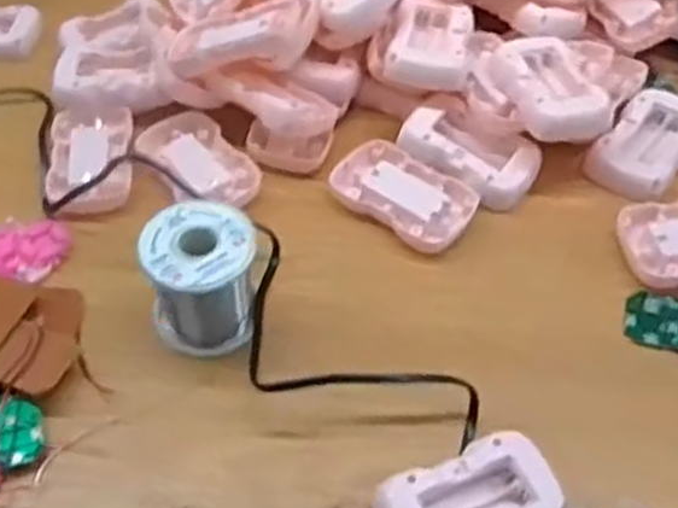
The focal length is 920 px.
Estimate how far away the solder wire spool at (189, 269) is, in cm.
51.0
